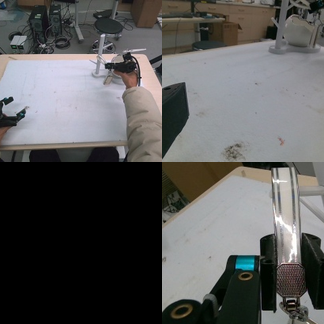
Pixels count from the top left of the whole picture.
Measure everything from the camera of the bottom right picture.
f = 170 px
**Question:** How much is the distance from the spot at pixel <164, 186> to the octagonal fob at <291, 280>?
**Answer:** Just about 345.9 centimeters.

**Question:** Estimate the camera's range to the spot at pixel <220, 222>.
**Answer:** 46.0 centimeters, roughly.

**Question:** Give an estimate of the distance between the spot at pixel <220, 222> and the spot at pixel <171, 199>.
**Answer:** Straight line: 229.1 centimeters.

**Question:** distance from camera to the octagonal fob at <291, 280>?
**Answer:** Around 9.4 centimeters.

**Question:** i need the depth for the spot at pixel <238, 210>
**Answer:** Looks like 45.5 centimeters.

